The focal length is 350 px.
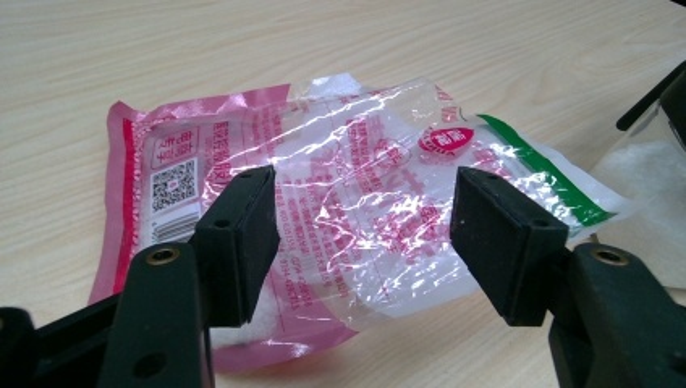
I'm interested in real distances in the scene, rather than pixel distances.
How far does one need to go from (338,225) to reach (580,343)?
0.102 metres

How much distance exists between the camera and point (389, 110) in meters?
0.176

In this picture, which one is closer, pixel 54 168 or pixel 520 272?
pixel 520 272

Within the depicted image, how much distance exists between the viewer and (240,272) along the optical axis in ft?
0.243

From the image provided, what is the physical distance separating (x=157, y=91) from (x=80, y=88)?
0.172 feet

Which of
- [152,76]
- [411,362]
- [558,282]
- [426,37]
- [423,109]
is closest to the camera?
[558,282]

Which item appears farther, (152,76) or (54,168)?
(152,76)

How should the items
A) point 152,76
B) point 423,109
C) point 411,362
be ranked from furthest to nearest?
point 152,76
point 423,109
point 411,362

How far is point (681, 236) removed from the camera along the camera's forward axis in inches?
6.61

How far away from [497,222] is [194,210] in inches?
4.82

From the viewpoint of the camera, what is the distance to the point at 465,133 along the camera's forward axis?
17.7 cm

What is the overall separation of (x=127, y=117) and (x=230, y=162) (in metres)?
0.093

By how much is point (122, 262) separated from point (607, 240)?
247mm

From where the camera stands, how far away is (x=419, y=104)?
17.9 centimetres

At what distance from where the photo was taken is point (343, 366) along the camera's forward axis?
150 millimetres

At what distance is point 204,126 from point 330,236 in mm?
89

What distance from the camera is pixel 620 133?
0.828 ft

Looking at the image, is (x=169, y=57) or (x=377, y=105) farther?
(x=169, y=57)

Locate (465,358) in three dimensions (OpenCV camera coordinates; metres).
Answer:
(0.054, 0.073, 0.155)

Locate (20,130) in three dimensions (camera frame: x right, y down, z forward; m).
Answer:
(-0.198, -0.040, 0.214)

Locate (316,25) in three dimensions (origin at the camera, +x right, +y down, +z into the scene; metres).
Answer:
(-0.024, -0.152, 0.313)

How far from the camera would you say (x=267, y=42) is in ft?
0.951

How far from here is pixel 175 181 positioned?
161 mm
